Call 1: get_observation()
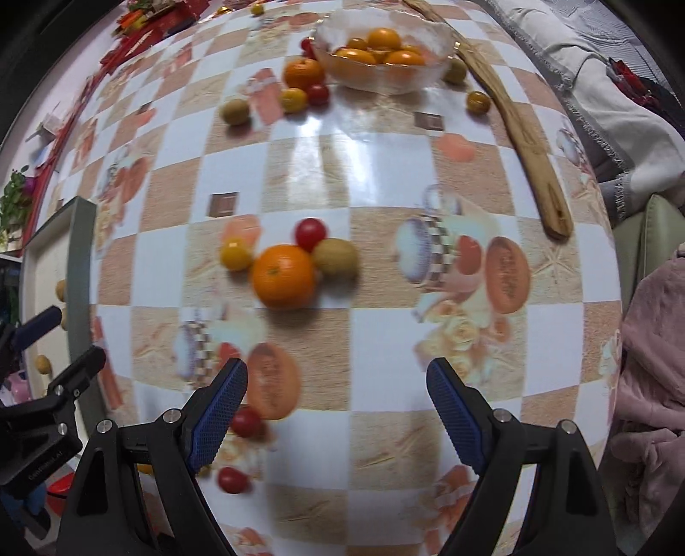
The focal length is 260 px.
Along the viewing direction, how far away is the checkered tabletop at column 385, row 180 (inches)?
7 in
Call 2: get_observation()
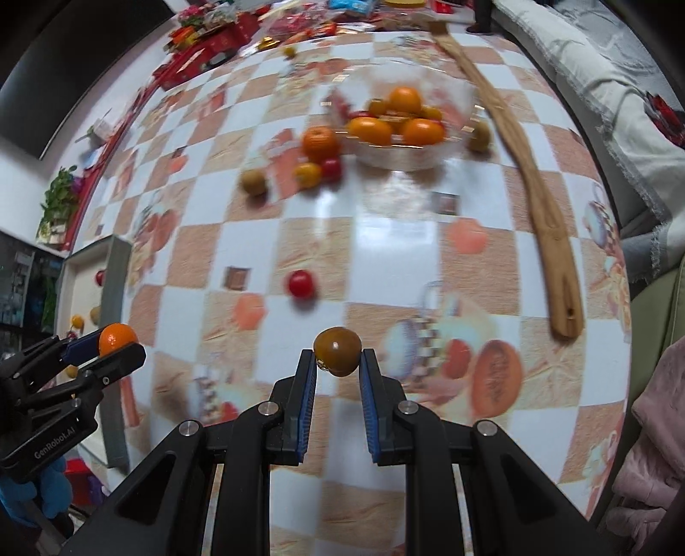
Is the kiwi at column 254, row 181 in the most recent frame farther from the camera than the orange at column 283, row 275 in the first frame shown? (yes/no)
Yes
